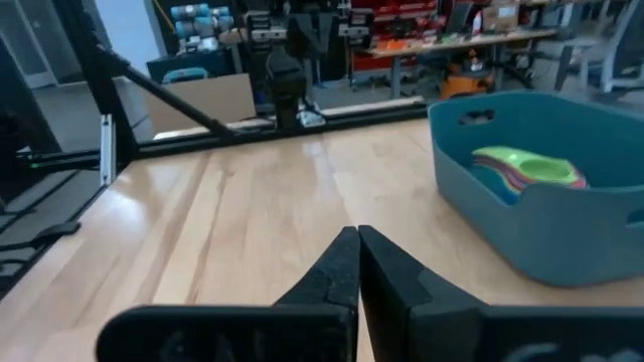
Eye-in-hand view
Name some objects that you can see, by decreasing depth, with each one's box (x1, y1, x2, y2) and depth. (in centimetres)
1. cardboard box: [482, 3, 518, 32]; 341.4 cm
2. cardboard box: [142, 73, 256, 134]; 231.4 cm
3. teal plastic bin: [429, 92, 644, 287]; 27.6 cm

